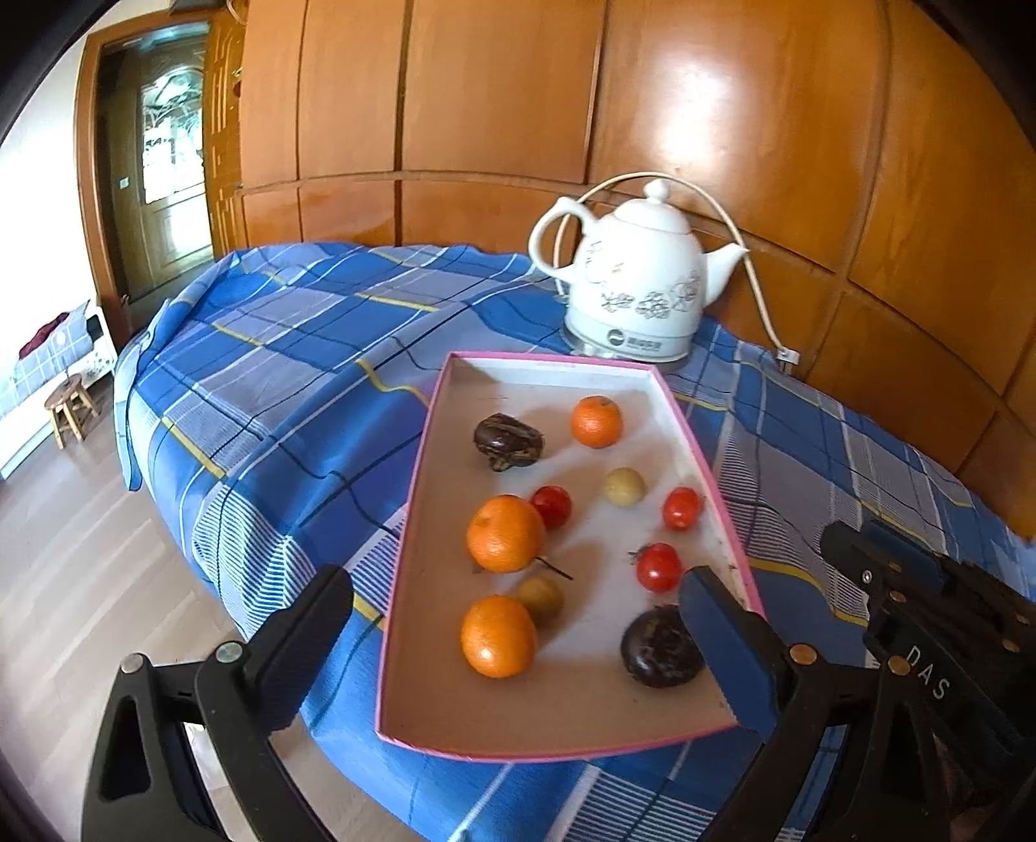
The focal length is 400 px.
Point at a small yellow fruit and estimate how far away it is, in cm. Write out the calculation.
Position in the image: (623, 486)
Edge pixels: (604, 494), (644, 480)
Span in the image = sqrt((644 - 604)^2 + (494 - 480)^2) = 42 px
Real span ≈ 2.7 cm
Depth = focal length * real span / span in the image = 400 * 2.7 / 42 = 25.7 cm
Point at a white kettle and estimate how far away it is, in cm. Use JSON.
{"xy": [641, 279], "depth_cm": 33.8}
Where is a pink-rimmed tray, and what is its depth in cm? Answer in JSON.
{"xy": [577, 703], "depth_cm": 16.2}
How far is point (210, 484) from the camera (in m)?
0.24
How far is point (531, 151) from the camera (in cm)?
48.7
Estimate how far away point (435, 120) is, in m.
0.51
